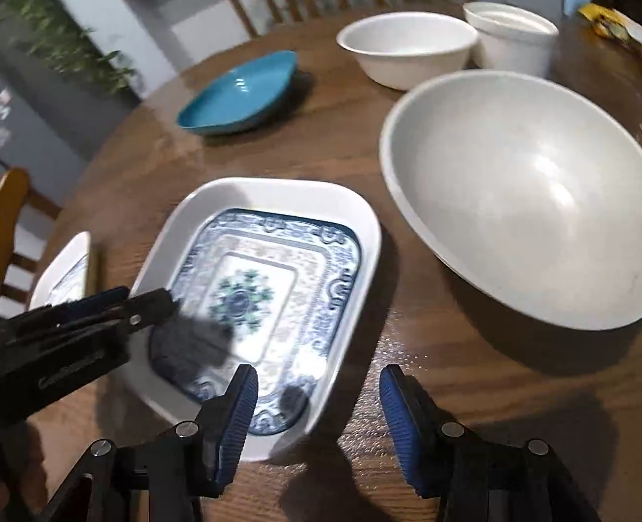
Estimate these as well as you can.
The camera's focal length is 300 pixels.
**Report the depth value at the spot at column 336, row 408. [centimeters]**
Around 12.4 cm.

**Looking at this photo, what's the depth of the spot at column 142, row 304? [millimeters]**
Around 149 mm.

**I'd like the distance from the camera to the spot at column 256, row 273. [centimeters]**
Around 17.1 cm.

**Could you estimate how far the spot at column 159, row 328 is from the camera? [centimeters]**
Around 17.5 cm.

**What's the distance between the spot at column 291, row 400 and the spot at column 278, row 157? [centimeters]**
Around 16.8 cm.

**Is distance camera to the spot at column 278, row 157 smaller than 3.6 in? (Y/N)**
N.

